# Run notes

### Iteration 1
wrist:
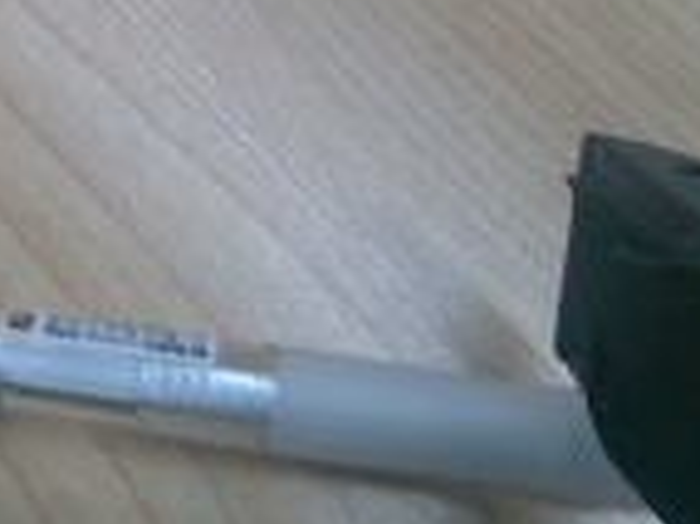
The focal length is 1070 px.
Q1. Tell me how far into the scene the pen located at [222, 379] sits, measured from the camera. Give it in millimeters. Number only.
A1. 117


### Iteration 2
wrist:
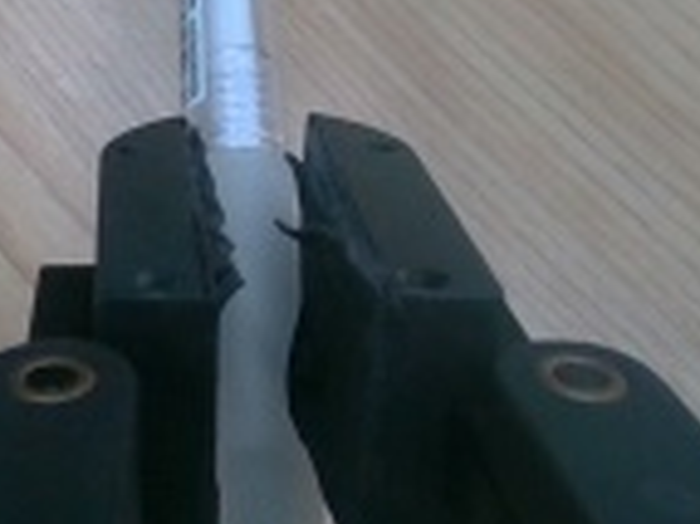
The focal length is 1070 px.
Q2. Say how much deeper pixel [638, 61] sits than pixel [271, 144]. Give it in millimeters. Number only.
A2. 75

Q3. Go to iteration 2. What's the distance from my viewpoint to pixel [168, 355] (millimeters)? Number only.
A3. 75

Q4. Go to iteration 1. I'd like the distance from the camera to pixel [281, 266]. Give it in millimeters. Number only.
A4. 131

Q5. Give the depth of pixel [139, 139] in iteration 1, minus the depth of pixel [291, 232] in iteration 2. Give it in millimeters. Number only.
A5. 44

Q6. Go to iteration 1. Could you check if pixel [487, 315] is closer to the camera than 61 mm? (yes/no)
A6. no

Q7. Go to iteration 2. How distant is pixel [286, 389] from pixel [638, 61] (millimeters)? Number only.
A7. 102

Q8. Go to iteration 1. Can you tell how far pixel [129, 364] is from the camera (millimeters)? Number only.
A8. 116

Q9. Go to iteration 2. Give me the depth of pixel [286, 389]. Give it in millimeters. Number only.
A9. 91

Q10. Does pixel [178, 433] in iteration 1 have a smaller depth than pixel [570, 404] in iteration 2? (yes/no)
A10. no

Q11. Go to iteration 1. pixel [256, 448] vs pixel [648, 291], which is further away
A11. pixel [256, 448]

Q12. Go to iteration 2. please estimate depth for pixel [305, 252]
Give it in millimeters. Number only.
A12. 90

